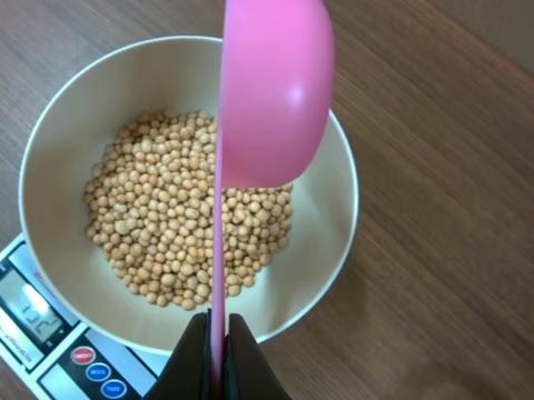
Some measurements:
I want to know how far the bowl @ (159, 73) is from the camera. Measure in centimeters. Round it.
22 centimeters.
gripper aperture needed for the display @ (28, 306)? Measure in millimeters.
20 millimeters.
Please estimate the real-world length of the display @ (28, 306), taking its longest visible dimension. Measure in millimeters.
50 millimeters.
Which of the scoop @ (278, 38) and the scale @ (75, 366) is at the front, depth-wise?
The scoop.
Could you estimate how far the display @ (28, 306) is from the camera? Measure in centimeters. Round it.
24 centimeters.
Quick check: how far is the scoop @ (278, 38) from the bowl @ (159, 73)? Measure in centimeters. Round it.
13 centimeters.
